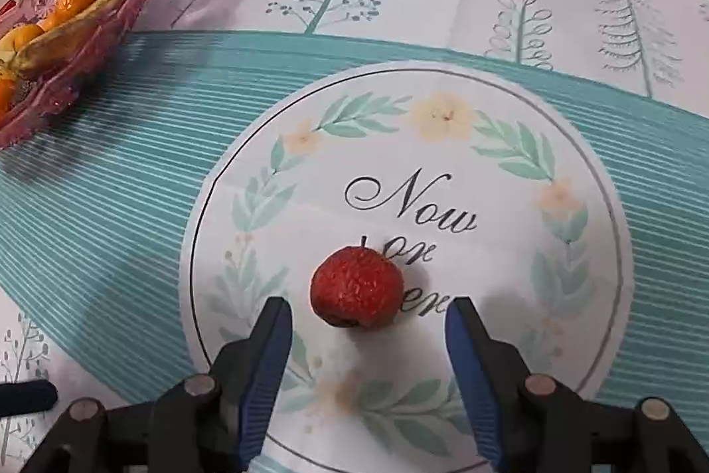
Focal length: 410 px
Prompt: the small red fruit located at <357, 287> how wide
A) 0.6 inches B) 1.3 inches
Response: B

